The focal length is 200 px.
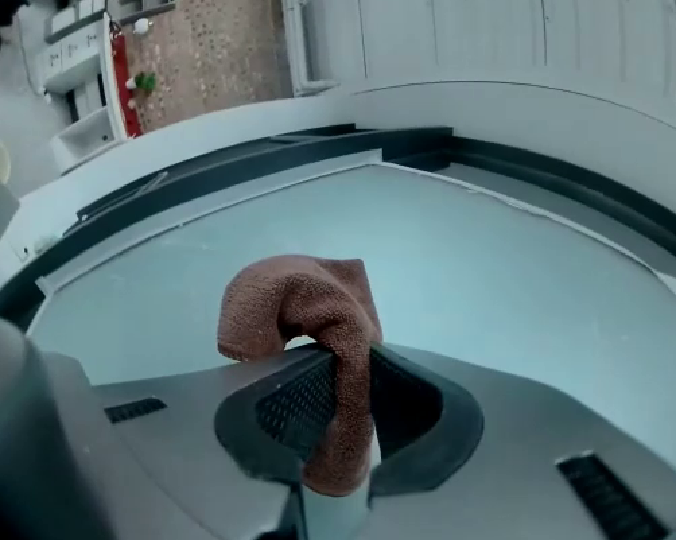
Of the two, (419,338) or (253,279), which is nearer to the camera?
(253,279)

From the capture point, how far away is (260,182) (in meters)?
0.532

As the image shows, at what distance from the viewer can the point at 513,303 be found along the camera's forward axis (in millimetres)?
183

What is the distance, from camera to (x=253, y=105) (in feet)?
3.436

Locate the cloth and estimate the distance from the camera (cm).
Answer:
(317, 337), 10.2 cm

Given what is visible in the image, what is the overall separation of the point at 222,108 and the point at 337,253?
2.423 metres

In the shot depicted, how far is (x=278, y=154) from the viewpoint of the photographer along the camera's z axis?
0.515 meters

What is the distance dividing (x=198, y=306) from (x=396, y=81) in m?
1.592

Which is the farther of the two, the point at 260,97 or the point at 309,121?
the point at 260,97

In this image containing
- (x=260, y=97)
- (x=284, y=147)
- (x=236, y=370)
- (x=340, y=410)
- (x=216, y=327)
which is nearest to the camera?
(x=236, y=370)

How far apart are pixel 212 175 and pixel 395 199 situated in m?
0.475

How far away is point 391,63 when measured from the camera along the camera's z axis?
3.438 feet

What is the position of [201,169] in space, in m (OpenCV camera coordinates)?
(-0.382, -0.264, 0.463)

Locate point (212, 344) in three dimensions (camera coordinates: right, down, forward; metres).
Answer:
(-0.138, 0.083, 0.204)

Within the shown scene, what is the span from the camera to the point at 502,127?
1.988 feet

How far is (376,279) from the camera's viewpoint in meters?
0.248

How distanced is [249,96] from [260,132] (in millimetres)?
1130

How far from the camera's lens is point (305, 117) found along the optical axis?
1.239 metres
